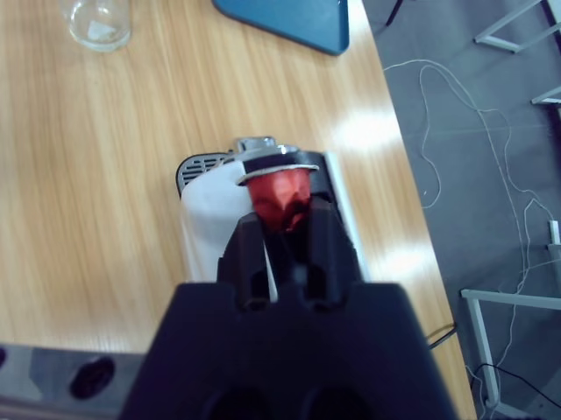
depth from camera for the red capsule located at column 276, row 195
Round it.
It's about 4 in away.
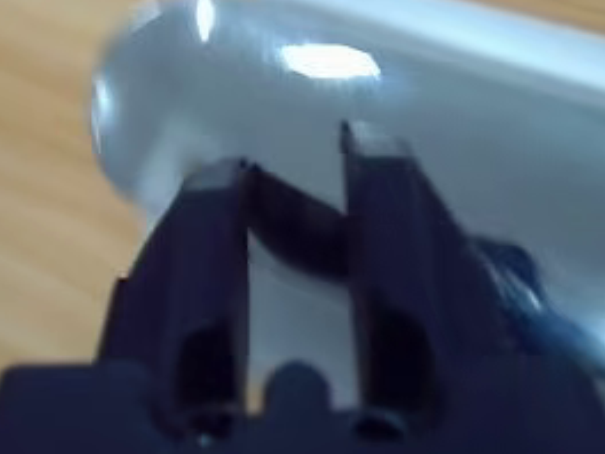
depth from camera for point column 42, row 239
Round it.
It's about 15 in away.
